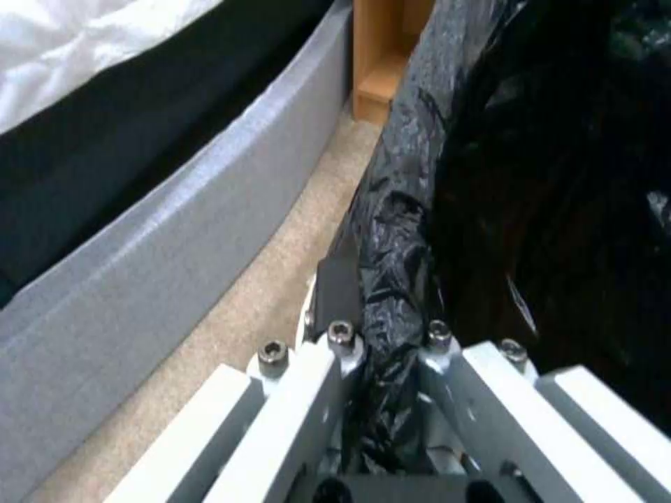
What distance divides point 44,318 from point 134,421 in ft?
0.556

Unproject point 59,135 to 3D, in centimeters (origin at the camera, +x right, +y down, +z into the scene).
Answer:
(-28.9, -9.1, 35.5)

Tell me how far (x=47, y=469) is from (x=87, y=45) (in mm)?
398

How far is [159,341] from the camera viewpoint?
506 mm

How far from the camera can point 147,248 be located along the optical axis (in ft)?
1.456

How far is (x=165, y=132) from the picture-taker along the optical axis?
1.510 ft

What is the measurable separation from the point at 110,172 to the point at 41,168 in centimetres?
7.1

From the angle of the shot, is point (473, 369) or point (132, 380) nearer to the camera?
point (473, 369)

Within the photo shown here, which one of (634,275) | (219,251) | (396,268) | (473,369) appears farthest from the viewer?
(219,251)

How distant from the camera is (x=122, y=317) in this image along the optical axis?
446 mm

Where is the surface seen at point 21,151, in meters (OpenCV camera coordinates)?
(-0.308, -0.073, 0.332)

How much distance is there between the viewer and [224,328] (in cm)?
55.8

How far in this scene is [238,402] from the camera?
0.249ft

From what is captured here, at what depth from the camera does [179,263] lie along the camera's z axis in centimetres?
49.0

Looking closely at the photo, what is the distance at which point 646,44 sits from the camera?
0.542 ft

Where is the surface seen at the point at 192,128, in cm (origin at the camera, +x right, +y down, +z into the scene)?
(-20.7, -13.3, 49.4)

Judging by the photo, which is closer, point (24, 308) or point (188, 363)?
point (24, 308)

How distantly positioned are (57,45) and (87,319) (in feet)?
0.761

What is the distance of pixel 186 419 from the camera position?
71 millimetres

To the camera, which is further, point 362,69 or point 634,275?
point 362,69

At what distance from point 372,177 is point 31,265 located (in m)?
0.430

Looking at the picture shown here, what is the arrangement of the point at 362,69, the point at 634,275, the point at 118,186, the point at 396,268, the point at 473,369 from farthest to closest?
1. the point at 362,69
2. the point at 118,186
3. the point at 634,275
4. the point at 396,268
5. the point at 473,369

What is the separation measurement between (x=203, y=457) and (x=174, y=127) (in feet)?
1.564
